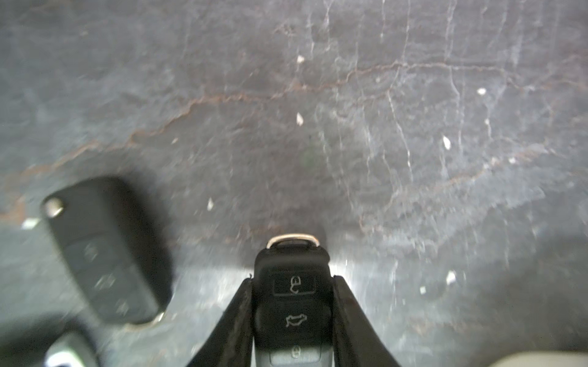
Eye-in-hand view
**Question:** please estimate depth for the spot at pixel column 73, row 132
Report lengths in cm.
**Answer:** About 9.2 centimetres

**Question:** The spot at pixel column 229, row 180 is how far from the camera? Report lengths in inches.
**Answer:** About 3.8 inches

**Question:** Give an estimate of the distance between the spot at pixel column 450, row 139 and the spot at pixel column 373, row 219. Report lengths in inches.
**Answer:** About 2.0 inches

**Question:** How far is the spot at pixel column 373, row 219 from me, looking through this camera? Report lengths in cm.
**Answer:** About 10.3 centimetres

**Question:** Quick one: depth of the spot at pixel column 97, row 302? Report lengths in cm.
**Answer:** About 9.0 centimetres

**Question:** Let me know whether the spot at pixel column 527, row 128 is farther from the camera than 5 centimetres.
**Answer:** Yes

